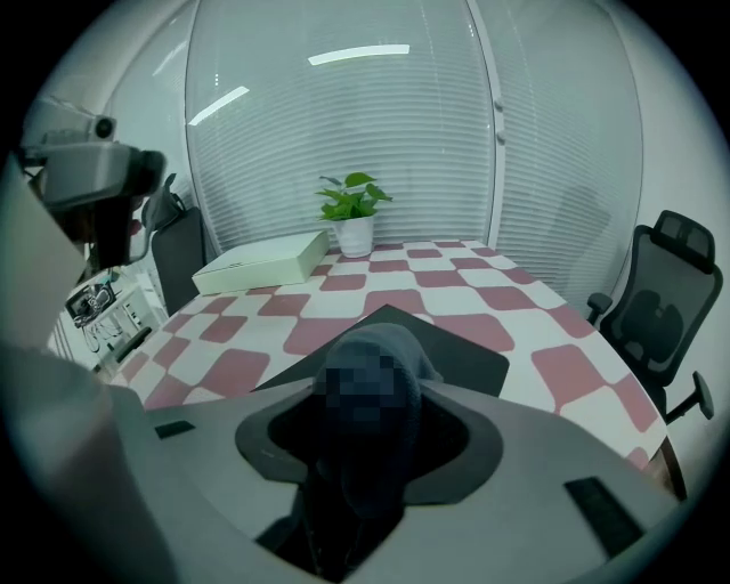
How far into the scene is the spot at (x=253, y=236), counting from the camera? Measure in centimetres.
58.4 centimetres.

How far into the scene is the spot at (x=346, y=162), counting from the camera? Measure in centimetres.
44.2 centimetres.

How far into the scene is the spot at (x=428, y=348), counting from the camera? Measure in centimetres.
14.9 centimetres.

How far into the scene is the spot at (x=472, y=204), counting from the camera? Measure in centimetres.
46.8 centimetres.

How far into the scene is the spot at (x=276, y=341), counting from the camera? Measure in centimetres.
19.5 centimetres.

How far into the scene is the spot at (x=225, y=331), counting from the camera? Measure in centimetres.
21.9 centimetres.

